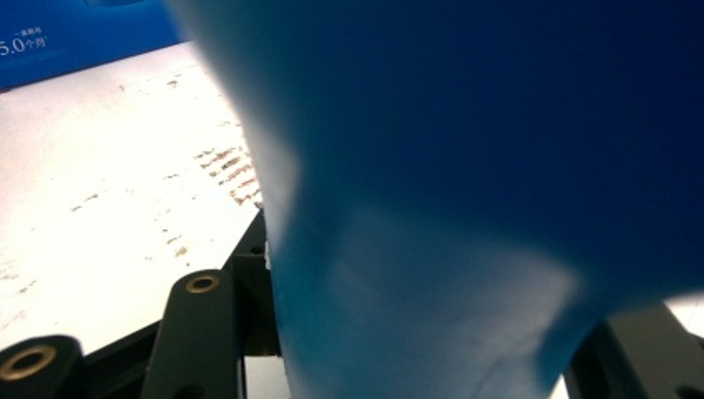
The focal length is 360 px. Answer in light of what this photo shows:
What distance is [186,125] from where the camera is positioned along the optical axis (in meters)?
0.268

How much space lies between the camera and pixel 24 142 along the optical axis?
25.1cm

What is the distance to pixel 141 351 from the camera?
0.224ft

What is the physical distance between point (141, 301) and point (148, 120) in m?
0.163

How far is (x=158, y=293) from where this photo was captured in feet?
0.546

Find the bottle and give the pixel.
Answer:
(464,167)

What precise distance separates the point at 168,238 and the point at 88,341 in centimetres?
5.8

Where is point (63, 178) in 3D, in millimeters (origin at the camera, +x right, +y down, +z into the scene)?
(-180, -13, 224)

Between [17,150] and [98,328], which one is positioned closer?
[98,328]

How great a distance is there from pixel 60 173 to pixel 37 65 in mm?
152

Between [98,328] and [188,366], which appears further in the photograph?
[98,328]

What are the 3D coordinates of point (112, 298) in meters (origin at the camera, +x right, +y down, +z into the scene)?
(-0.110, 0.046, 0.164)

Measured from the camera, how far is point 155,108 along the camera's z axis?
0.284 meters

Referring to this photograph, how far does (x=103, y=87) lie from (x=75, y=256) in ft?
0.641

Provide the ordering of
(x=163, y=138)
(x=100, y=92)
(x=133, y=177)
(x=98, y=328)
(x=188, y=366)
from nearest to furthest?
(x=188, y=366) → (x=98, y=328) → (x=133, y=177) → (x=163, y=138) → (x=100, y=92)

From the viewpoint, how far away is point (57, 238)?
0.621 ft

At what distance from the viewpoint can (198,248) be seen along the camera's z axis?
18.5cm

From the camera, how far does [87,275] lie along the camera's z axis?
173mm
